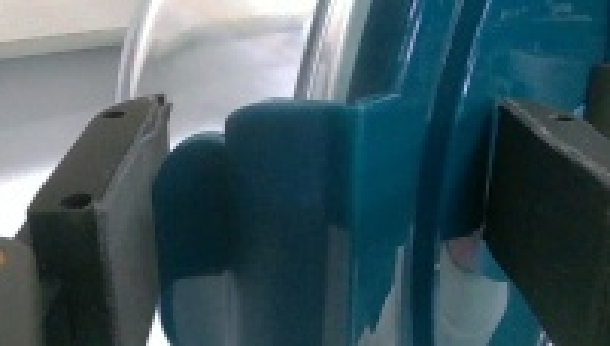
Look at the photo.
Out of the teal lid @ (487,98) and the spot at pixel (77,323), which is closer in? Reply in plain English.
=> Of the teal lid @ (487,98) and the spot at pixel (77,323), the one in front from the camera's view is the spot at pixel (77,323).
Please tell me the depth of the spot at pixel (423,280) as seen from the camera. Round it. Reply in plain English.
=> From the lens, the spot at pixel (423,280) is about 4 inches away.
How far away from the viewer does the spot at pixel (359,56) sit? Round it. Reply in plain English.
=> The camera sees the spot at pixel (359,56) at a depth of 4 inches.
